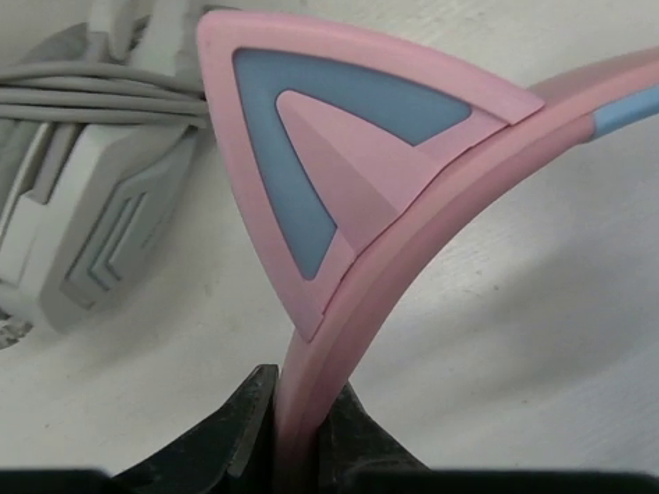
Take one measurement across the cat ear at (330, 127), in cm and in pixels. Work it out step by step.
Physical span ≈ 4.1 cm
Endpoints: (215, 11), (408, 205)
Span in pixels = √((408 - 215)² + (205 - 11)²) = 274 px
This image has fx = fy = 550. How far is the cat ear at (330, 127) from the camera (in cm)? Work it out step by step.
Depth = focal length · physical span / span in pixels = 550 · 4.1 / 274 = 8.2 cm
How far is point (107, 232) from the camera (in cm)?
19.1
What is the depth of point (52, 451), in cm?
30.9
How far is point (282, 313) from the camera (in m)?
0.28
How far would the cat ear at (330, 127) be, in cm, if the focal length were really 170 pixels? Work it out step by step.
Depth = focal length · physical span / span in pixels = 170 · 4.1 / 274 = 2.5 cm
